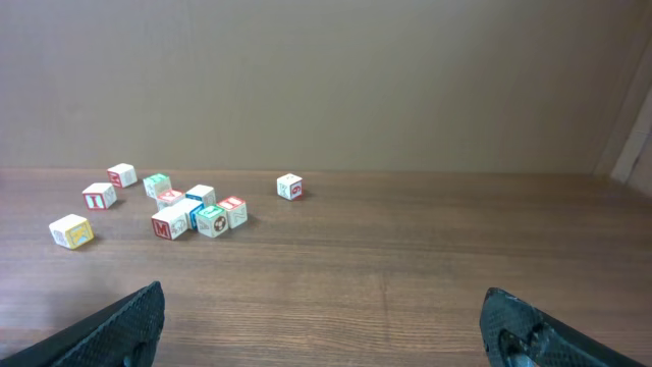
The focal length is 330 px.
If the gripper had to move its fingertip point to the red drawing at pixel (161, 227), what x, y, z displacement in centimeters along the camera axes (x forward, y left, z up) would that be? [33.3, 21.0, -2.4]
